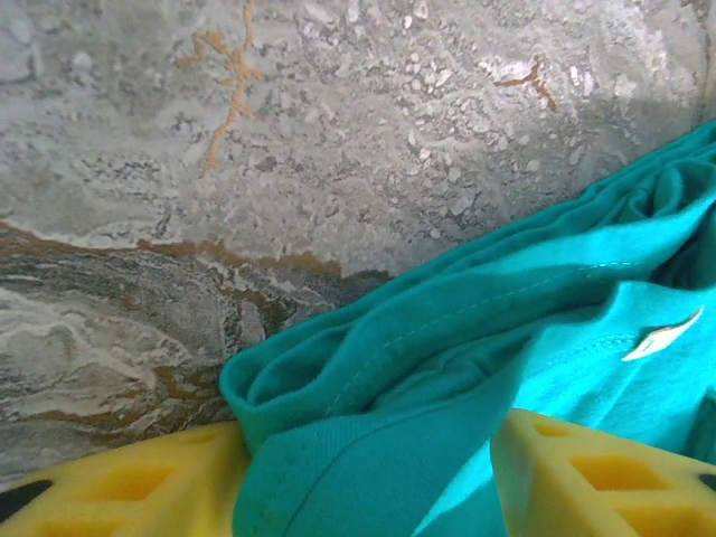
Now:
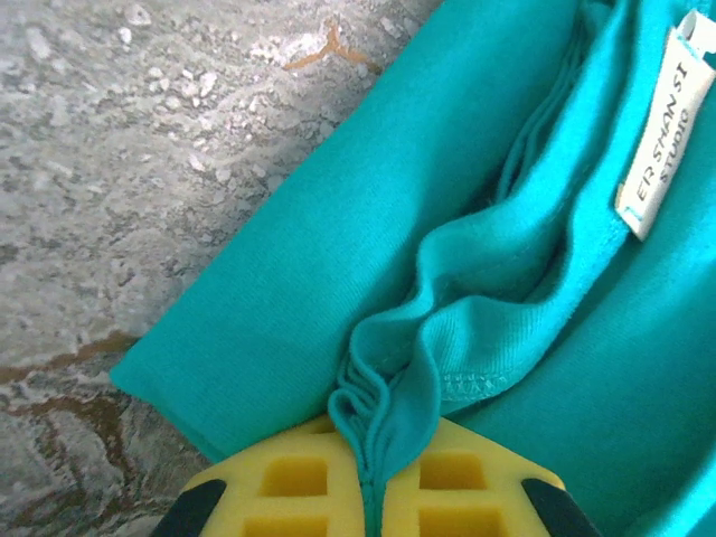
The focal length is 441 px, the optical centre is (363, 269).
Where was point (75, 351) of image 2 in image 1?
[277, 258]
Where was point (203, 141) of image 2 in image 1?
[422, 122]
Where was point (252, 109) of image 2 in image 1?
[462, 108]
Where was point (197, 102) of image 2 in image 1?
[431, 90]
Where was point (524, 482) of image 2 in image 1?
on the gripper
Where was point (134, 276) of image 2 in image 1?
[338, 213]
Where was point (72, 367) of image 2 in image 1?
[270, 269]
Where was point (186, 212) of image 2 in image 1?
[390, 174]
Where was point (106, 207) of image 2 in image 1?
[343, 151]
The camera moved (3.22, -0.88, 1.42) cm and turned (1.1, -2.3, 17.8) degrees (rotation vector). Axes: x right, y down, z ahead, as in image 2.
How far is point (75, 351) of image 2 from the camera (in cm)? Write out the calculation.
Match in image 1: (277, 258)
Lens distortion: small
Corrected for the turn = (277, 258) rotated by (-1.1, 2.3, -17.8) degrees = (297, 290)
Disparity in x = 297 - 75 = 222 px
Pixels from centre = 297 - 363 = -66 px
Depth = (focal length · move right - pixels from centre · move ahead) / disparity = (441 · 3.22 - (-66) · 1.42) / 222 = (1420.02 - (-93.72)) / 222 = 1513.74 / 222 = 6.8 cm
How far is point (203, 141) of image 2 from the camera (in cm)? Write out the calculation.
Match in image 1: (422, 122)
Lens distortion: small
Corrected for the turn = (422, 122) rotated by (-1.1, 2.3, -17.8) degrees = (393, 117)
Disparity in x = 393 - 203 = 190 px
Pixels from centre = 393 - 363 = 30 px
Depth = (focal length · move right - pixels from centre · move ahead) / disparity = (441 · 3.22 - 30 · 1.42) / 190 = (1420.02 - 42.6) / 190 = 1377.42 / 190 = 7.2 cm
